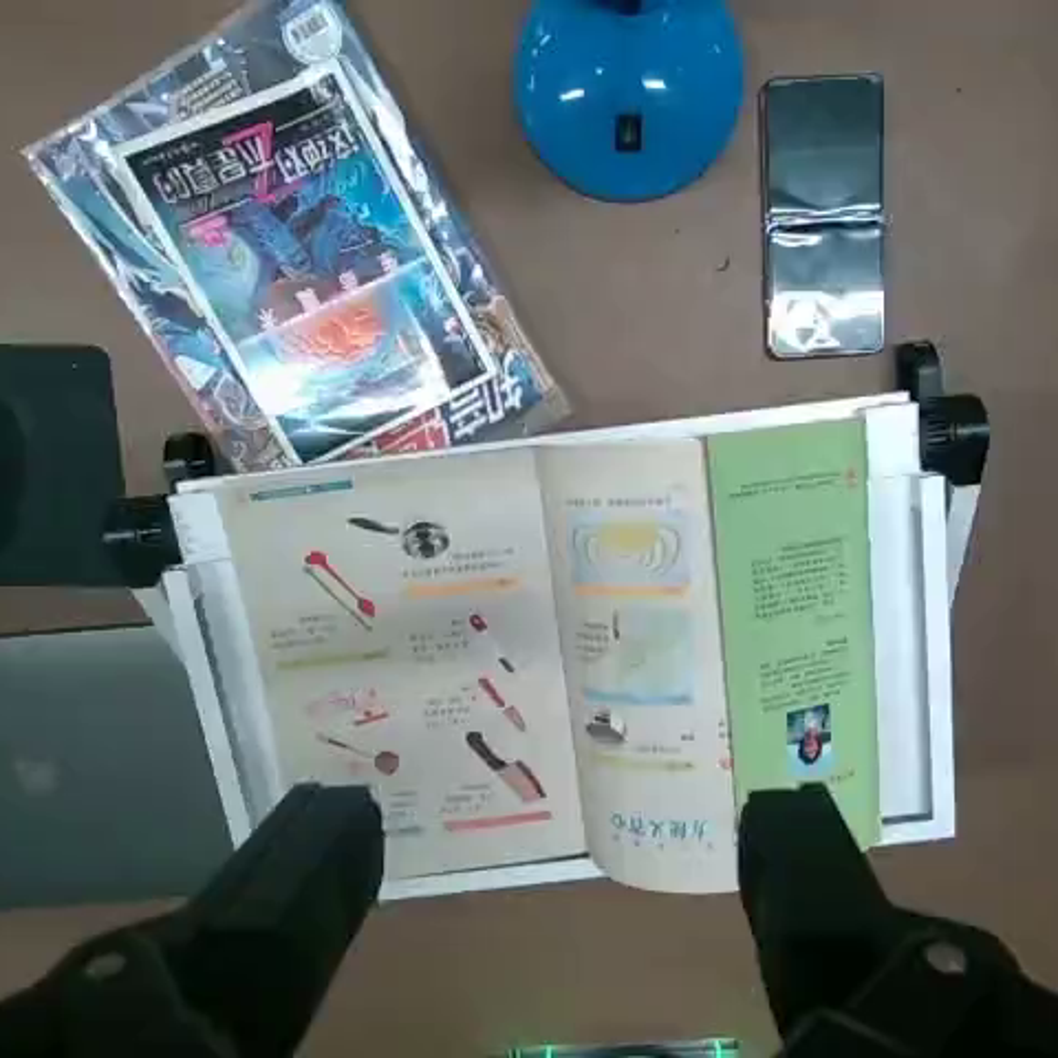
Sanity check: how long is the black phone really?
[a] 12.9 inches [b] 25.4 inches [c] 6.6 inches [d] 3.4 inches
c
Do you know how wide the black phone is?
[a] 6.4 inches [b] 13.5 inches [c] 1.4 inches [d] 3.0 inches
d
What's the z-distance of the book from the camera?
[a] 48.3 inches [b] 29.4 inches [c] 79.5 inches [d] 17.9 inches
d
How much distance separates the camera from the black phone?
[a] 9.8 inches [b] 20.9 inches [c] 2.2 inches [d] 4.6 inches
b
